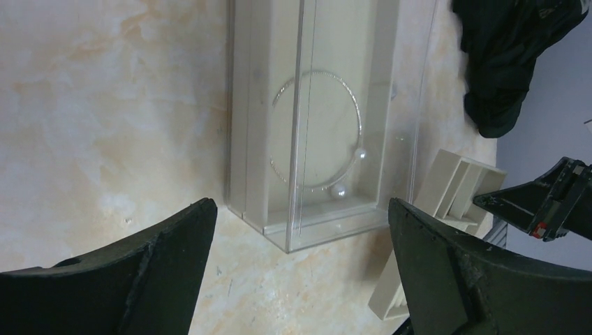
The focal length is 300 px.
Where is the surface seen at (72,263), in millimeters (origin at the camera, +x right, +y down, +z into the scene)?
(-57, 24, 74)

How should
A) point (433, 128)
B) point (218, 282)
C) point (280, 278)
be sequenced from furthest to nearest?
point (433, 128), point (280, 278), point (218, 282)

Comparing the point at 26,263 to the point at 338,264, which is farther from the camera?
the point at 338,264

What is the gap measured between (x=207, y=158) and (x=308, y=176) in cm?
9.1

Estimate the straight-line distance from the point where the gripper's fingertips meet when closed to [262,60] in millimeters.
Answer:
115

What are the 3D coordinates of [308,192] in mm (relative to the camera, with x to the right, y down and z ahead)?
(7, 23, 279)

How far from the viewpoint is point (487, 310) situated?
70mm

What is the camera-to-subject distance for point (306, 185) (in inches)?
10.85

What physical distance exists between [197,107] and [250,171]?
0.230 ft

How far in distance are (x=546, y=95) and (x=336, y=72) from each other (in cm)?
53.1

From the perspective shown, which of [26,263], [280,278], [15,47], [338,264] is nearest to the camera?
[15,47]

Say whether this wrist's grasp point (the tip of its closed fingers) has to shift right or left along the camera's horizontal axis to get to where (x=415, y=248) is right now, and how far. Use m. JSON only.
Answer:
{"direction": "right", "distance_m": 0.043}

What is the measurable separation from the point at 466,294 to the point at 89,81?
240 mm

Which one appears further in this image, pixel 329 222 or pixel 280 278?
pixel 280 278

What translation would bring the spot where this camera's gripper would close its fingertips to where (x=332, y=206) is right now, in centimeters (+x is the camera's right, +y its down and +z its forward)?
(3.0, 1.7, 13.4)

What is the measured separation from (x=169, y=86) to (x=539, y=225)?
0.420m

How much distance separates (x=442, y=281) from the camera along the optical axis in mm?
92

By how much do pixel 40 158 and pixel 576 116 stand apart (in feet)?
2.532

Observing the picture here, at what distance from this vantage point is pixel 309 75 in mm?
261

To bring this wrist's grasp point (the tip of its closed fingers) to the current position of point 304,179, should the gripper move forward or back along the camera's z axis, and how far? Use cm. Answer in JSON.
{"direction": "forward", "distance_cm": 12.4}

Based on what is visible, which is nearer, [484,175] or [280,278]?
[280,278]

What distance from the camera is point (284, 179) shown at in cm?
28.7

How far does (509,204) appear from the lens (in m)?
0.392

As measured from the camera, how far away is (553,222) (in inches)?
13.35

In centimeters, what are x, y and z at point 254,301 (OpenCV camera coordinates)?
(-5.0, 14.4, 32.2)

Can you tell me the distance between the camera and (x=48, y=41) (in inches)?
7.24

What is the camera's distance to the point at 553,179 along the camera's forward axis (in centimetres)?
35.3
